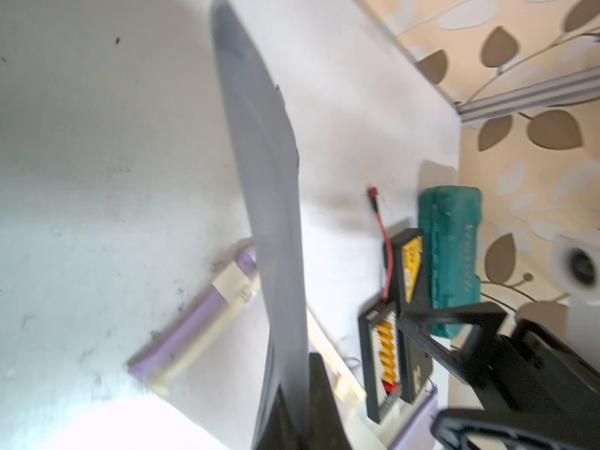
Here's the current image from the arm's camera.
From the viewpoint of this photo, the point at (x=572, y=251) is 17.6 cm away.
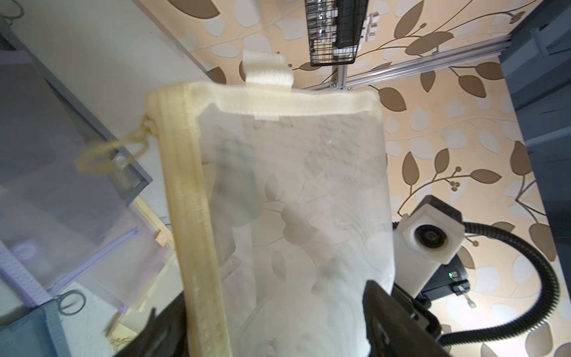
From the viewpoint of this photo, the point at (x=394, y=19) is 52.9 cm away.
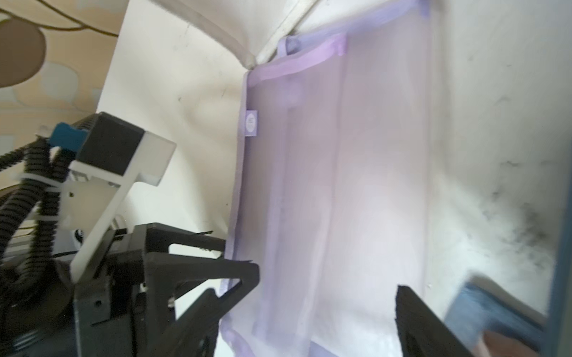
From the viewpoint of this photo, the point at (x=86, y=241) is 15.2 cm away.
